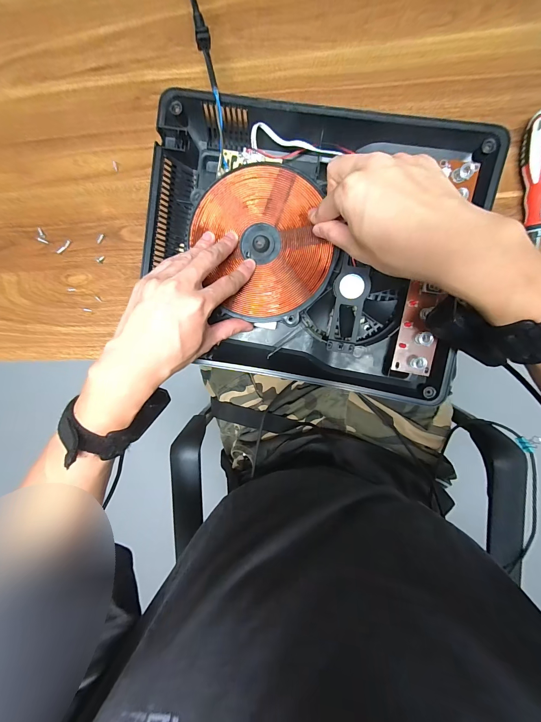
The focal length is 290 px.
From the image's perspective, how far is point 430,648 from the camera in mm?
195

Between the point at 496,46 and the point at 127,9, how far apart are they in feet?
1.375

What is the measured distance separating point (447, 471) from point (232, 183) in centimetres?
55.3

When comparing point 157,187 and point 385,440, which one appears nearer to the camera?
point 157,187

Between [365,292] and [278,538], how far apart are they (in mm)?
267

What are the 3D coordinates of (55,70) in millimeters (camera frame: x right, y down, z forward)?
(-266, -359, 364)

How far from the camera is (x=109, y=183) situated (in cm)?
37.3

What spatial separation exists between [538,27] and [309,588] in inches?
23.69

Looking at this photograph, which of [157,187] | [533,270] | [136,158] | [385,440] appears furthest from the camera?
[385,440]

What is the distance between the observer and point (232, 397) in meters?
0.556

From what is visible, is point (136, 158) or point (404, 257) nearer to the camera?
point (404, 257)

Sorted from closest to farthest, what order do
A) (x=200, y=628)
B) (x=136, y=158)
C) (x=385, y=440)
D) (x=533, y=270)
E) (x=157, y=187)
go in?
(x=533, y=270) < (x=200, y=628) < (x=157, y=187) < (x=136, y=158) < (x=385, y=440)

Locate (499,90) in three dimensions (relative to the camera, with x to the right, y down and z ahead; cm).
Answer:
(25.2, -29.7, 32.4)

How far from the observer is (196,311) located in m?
0.253

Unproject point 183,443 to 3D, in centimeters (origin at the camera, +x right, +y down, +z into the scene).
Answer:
(-14.8, 14.0, 50.0)

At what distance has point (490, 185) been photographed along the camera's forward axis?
0.286 metres

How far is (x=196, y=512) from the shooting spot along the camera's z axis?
50.4 cm

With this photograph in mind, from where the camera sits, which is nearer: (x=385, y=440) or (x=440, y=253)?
(x=440, y=253)

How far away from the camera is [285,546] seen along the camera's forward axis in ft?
0.921

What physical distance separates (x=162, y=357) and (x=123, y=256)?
0.673 ft

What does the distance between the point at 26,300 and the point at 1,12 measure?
346 millimetres

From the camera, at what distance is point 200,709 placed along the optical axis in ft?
0.586

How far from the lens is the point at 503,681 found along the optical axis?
0.589 ft
